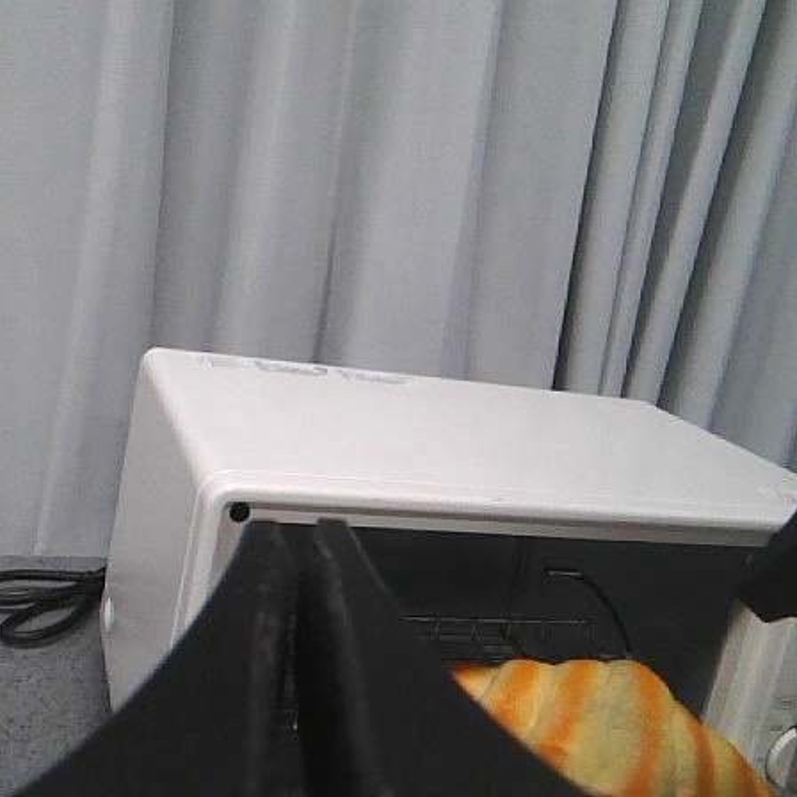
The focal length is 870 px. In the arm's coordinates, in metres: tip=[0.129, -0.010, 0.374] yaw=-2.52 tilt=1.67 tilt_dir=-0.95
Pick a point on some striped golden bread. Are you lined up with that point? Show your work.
Striped golden bread: pixel (602, 721)
Where the gripper would land if lowered vertically: below the picture
Gap right in the picture ≈ 0.149 m
Gap up in the picture ≈ 0.210 m
Picture right, in the arm's axes = (cos(yaw), sin(yaw)) = (cos(-2.52), sin(-2.52)) = (-0.813, -0.582)
Picture up, in the arm's axes = (-sin(yaw), cos(yaw)) = (0.582, -0.813)
Move = gap right × picture right + gap up × picture up = 0.149 × (-0.813, -0.582) + 0.210 × (0.582, -0.813) = (0.001, -0.257) m
Target = tip + move = (0.129, -0.010) + (0.001, -0.257) = (0.130, -0.267) m
Distance to move = √(0.001² + (-0.257)²) = 0.257 m
Lined up (within 0.02 m)? 0.257 ≥ 0.02, so no
